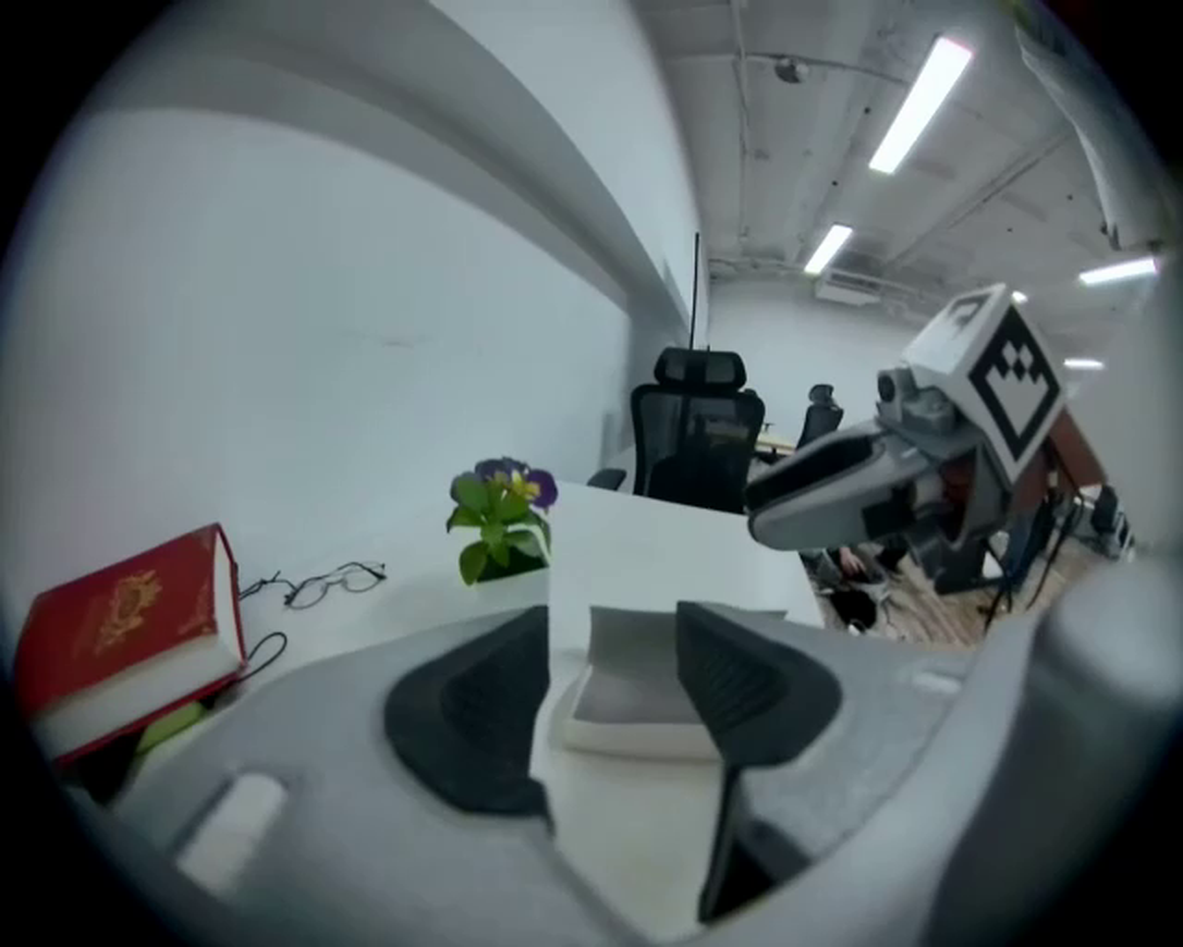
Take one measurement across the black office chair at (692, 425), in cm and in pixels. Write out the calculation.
True span: about 46.7 cm
Opposite edges: (631, 415), (757, 436)
Span in pixels = sqrt((757 - 631)^2 + (436 - 415)^2) = 128 px
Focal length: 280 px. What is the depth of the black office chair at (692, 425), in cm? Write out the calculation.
Depth = focal length * true span / span in pixels = 280 * 46.7 / 128 = 102.2 cm
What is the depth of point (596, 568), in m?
0.334
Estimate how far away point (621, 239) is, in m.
0.712
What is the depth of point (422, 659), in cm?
5.0
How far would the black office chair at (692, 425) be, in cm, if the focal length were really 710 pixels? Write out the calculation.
Depth = focal length * true span / span in pixels = 710 * 46.7 / 128 = 259.0 cm
